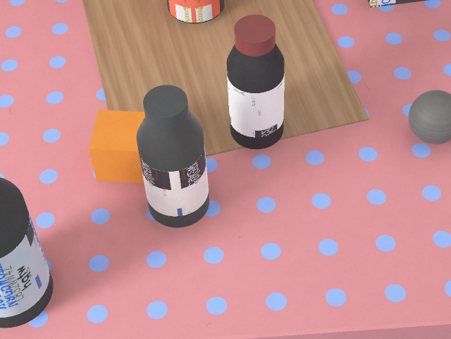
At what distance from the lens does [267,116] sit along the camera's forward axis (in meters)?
0.71

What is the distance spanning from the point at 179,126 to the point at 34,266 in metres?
0.14

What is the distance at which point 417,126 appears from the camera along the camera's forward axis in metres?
0.72

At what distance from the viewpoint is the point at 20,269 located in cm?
60.9

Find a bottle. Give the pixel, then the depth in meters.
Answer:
(173,158), 0.634 meters

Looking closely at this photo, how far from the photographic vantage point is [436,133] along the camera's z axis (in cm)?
71.1

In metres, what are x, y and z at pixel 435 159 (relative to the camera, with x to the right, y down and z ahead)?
(0.166, -0.008, 0.728)

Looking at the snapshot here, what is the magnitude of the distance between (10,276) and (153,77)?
253 millimetres

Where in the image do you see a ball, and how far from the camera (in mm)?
(431,117), 707 mm

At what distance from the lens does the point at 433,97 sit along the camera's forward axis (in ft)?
2.34

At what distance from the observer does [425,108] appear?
710 mm

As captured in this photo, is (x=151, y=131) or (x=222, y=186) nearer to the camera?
(x=151, y=131)

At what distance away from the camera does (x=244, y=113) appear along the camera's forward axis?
70.9cm

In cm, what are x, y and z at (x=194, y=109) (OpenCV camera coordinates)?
(-2.6, -5.0, 76.9)

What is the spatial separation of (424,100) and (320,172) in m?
0.10

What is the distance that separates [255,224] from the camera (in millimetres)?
697

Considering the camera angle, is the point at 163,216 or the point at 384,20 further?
the point at 384,20
